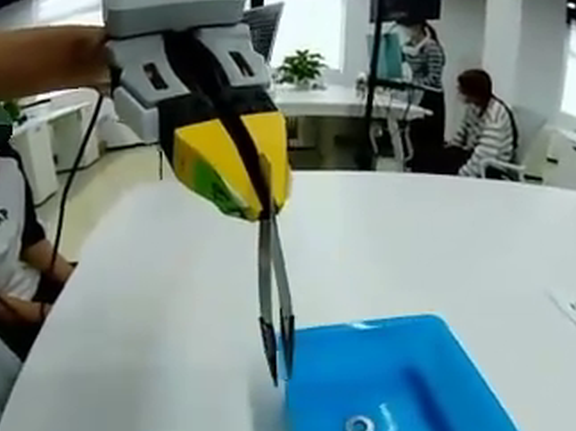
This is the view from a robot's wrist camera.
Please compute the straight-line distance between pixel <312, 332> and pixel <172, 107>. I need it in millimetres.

About 165 millimetres.

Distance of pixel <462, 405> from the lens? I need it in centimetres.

20.5 centimetres or so.

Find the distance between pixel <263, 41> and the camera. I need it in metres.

Approximately 0.799 metres.

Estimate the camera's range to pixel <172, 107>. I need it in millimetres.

157 millimetres, roughly.

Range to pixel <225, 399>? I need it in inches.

Looks like 9.7 inches.

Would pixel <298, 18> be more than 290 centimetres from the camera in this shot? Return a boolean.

True

